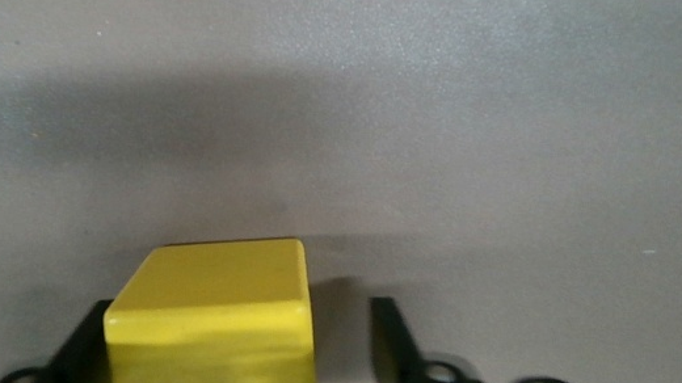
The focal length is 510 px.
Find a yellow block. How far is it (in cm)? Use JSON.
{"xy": [207, 331], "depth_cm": 11.9}
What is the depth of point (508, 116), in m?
0.162
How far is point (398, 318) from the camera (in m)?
0.138
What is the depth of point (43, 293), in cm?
16.9
